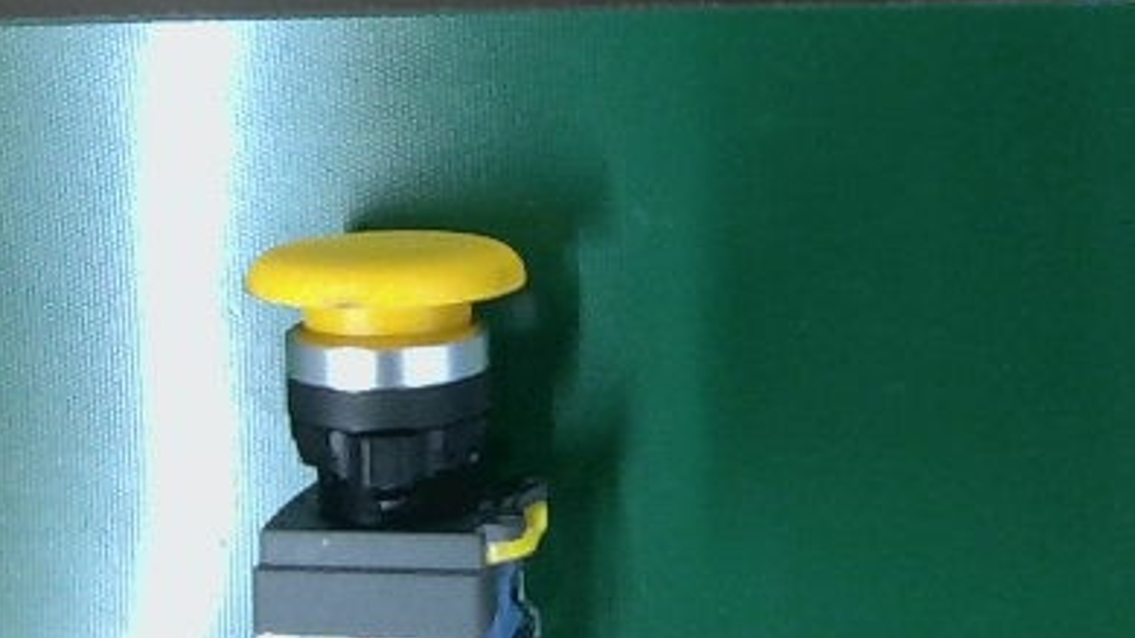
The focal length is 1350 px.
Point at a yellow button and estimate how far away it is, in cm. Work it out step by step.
Location: (373, 289)
Edge pixels: (248, 288), (516, 288)
Apparent size = 516 - 248 = 268 px
Real size ~ 3.8 cm
Depth = focal length * real size / apparent size = 1350 * 3.8 / 268 = 19.1 cm
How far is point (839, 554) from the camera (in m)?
0.209
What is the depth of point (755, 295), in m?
0.208
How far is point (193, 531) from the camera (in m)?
0.219
